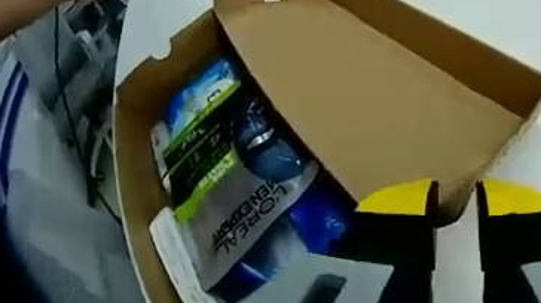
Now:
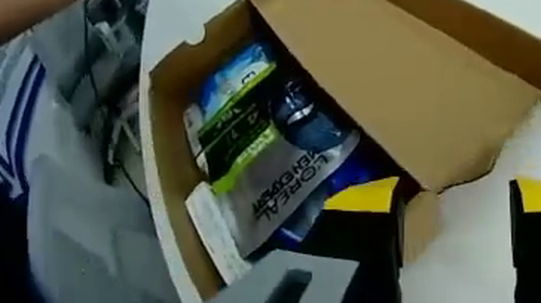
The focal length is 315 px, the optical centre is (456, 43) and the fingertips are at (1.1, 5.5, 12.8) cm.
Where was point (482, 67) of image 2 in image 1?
[456, 91]
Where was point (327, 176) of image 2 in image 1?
[286, 208]
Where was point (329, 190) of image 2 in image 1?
[290, 222]
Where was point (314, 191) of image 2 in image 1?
[273, 224]
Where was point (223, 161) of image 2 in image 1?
[186, 185]
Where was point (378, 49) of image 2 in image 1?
[344, 68]
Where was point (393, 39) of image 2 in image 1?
[361, 57]
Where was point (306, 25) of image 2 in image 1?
[271, 44]
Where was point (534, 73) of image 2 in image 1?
[512, 98]
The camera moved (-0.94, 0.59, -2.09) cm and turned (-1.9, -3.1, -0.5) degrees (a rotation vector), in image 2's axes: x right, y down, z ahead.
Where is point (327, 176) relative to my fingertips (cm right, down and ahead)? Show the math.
In image 1: (286, 208)
Lens distortion: too large to triangulate
Estimated depth ≈ 16.7 cm
Right of the camera ≈ -7.8 cm
Down from the camera ≈ 8.0 cm
From the fingertips = (right, down, depth) - fingertips = (-7.8, 8.0, 16.7) - (1.1, 5.5, 12.8) = (-8.9, 2.5, 3.9) cm
Between the fingers? no
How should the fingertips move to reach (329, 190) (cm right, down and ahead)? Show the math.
In image 1: (290, 222)
Lens distortion: too large to triangulate
Estimated depth ≈ 16.3 cm
Right of the camera ≈ -7.7 cm
Down from the camera ≈ 8.8 cm
From the fingertips = (right, down, depth) - fingertips = (-7.7, 8.8, 16.3) - (1.1, 5.5, 12.8) = (-8.8, 3.3, 3.5) cm
Between the fingers? no
